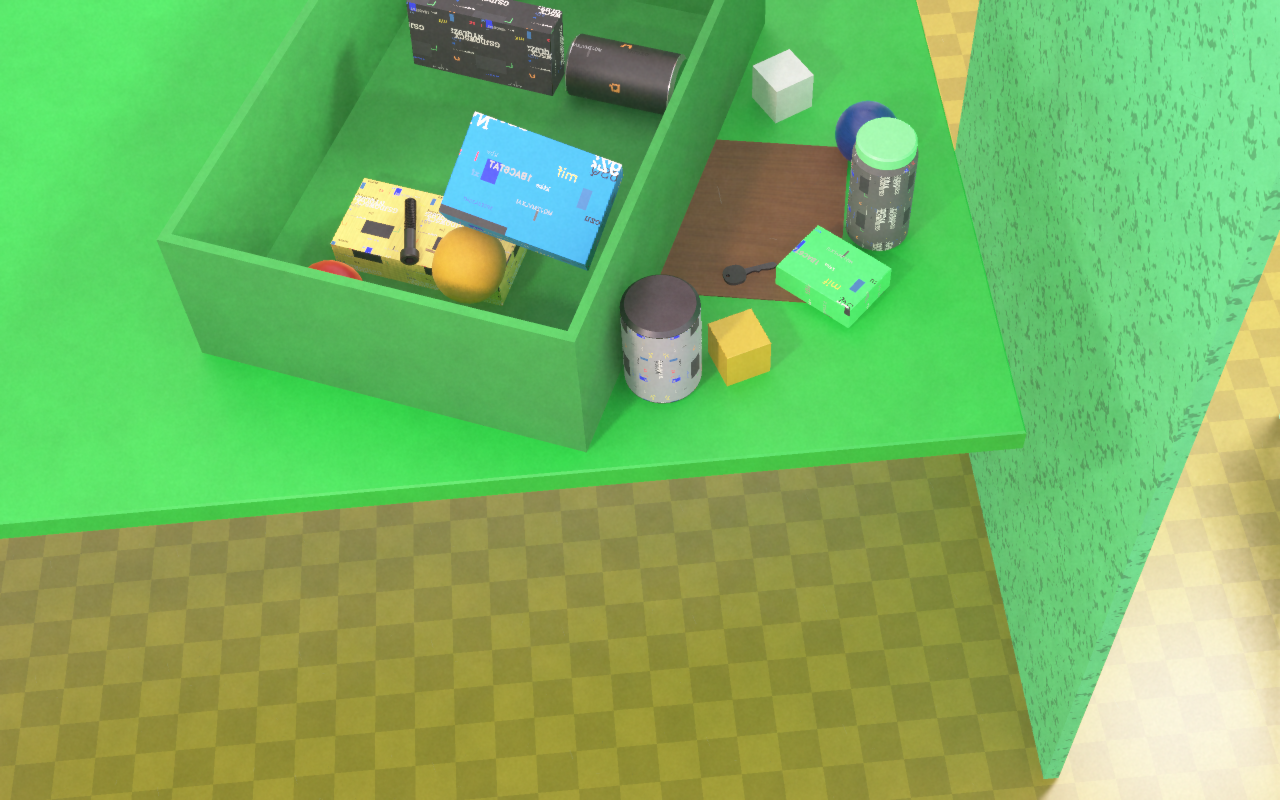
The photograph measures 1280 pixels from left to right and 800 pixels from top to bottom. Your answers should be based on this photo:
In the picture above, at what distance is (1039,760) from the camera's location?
90.42 inches

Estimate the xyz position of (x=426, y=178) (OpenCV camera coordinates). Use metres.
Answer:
(-0.224, -0.232, 1.822)

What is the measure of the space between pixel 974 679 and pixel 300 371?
1123 millimetres

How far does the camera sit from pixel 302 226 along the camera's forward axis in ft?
5.87

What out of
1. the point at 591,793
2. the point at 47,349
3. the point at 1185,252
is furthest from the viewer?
the point at 591,793

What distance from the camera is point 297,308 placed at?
1582mm

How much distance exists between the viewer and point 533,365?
60.28 inches

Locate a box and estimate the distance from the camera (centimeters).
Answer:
(490, 41), 178.6 centimeters

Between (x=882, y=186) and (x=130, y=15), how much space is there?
0.91 meters

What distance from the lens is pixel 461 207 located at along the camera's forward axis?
62.20 inches

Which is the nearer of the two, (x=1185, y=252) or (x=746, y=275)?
(x=1185, y=252)

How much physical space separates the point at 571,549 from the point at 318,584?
1.198 ft

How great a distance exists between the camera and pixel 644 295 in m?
1.58

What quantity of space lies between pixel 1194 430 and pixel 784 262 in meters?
0.42

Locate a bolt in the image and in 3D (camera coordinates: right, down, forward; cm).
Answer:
(409, 234), at (-22.6, -16.2, 170.7)

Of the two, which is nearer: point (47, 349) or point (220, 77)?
point (47, 349)

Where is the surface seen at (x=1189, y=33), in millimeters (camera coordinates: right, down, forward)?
(472, -315, 1495)

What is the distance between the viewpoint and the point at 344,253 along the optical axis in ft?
5.69

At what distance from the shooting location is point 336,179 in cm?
182.6
